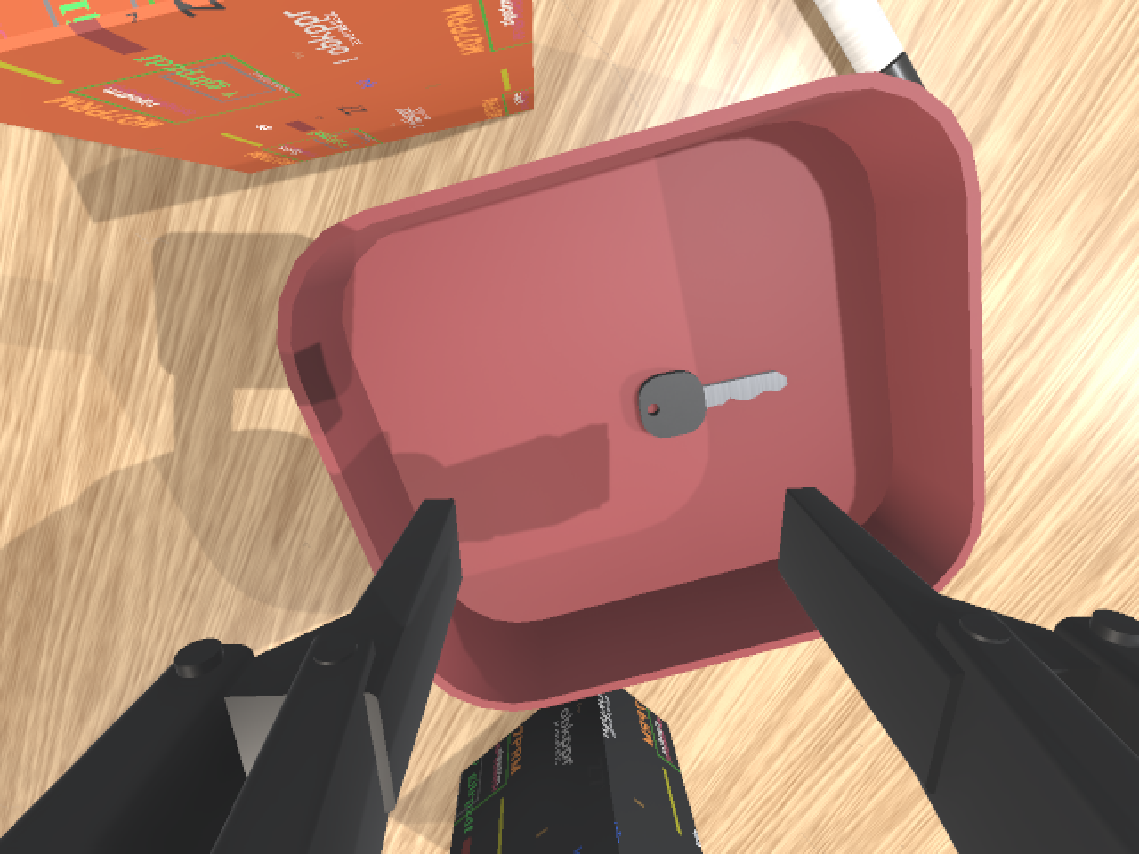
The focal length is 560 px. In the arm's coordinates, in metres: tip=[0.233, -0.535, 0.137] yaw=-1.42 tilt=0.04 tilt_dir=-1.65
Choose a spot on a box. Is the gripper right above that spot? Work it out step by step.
Box: pixel (579, 785)
Spot straight below the gripper: (586, 413)
Offset right in the image ≈ -0.008 m
Offset up in the image ≈ -0.110 m
Image right, in the arm's axes = (cos(yaw), sin(yaw)) = (cos(-1.42), sin(-1.42)) = (0.150, -0.989)
Image up, in the arm's axes = (-sin(yaw), cos(yaw)) = (0.989, 0.150)
Move = offset right × image right + offset up × image up = -0.008 × (0.150, -0.989) + (-0.110) × (0.989, 0.150) = (-0.110, -0.009) m
Goal = tip + move = (0.233, -0.535) + (-0.110, -0.009) = (0.123, -0.544) m
Length of the move = √((-0.110)² + (-0.009)²) = 0.110 m
Lined up (within 0.02 m)? 0.110 ≥ 0.02, so no
